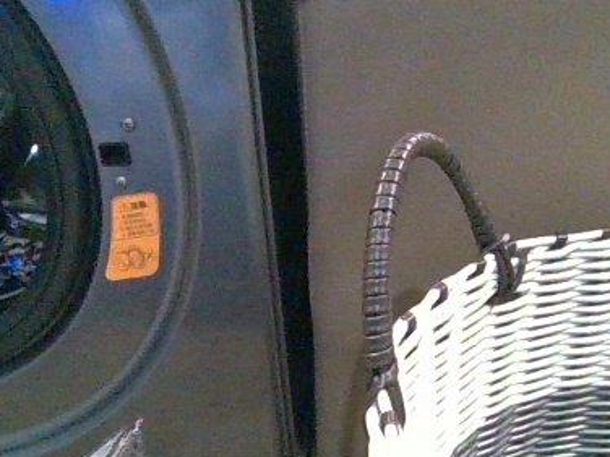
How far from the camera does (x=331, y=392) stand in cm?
51.4

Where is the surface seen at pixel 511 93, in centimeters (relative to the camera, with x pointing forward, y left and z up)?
(39.8, -12.7, 8.3)

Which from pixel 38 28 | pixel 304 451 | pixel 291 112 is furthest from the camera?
pixel 304 451

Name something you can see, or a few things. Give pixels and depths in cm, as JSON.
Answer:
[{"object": "woven basket", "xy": [599, 367], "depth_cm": 42.1}]

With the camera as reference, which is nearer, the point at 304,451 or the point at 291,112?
the point at 291,112

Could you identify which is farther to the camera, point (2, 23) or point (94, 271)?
point (94, 271)

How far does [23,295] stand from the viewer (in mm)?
477

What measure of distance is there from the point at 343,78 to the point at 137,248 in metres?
0.177

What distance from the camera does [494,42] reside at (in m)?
0.388

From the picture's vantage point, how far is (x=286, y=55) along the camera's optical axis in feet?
1.400

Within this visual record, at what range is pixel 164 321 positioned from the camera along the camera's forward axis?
0.465 meters

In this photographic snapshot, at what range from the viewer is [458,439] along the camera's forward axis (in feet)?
1.231

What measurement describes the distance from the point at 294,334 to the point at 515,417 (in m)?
0.177

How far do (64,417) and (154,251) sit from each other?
0.575 ft

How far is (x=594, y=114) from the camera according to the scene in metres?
0.399

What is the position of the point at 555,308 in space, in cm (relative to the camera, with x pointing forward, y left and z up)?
(38.9, -15.5, -5.0)

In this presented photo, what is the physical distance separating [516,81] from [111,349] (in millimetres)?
337

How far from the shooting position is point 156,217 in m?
0.432
